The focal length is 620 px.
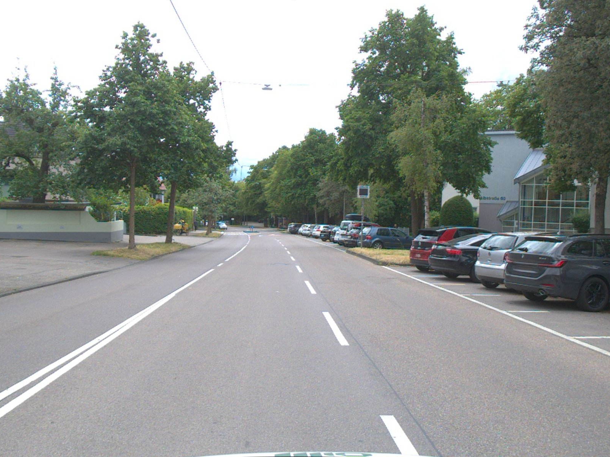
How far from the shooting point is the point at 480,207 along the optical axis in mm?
53979

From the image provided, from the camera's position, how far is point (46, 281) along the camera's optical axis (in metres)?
15.5

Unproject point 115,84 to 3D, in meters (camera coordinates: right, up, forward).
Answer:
(-8.35, 6.07, 26.95)

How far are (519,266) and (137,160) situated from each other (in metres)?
19.3

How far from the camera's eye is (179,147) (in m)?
27.4

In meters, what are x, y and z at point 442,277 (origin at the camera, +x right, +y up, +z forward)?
(4.13, -1.41, 18.65)

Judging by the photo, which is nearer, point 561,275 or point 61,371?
point 61,371

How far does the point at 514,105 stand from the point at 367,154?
967 cm

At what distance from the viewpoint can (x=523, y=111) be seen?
1238 inches

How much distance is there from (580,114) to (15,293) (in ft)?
42.7

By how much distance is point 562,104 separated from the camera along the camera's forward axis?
14.9m

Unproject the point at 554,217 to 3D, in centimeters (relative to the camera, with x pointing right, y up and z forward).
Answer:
(2054, 85, 5111)

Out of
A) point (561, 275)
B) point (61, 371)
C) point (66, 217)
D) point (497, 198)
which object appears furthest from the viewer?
point (497, 198)

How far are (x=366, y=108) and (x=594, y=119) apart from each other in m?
26.3

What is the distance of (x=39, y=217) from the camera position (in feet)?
118

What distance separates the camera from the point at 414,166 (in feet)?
98.4

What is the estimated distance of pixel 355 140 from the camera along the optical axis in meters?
37.5

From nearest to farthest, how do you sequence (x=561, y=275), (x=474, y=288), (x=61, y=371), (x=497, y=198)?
1. (x=61, y=371)
2. (x=561, y=275)
3. (x=474, y=288)
4. (x=497, y=198)

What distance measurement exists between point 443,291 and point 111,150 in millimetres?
15799

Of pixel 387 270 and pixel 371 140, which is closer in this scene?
pixel 387 270

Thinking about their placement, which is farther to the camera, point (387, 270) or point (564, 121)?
point (387, 270)

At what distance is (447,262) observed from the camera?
1764 cm

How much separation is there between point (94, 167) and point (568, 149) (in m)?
19.1
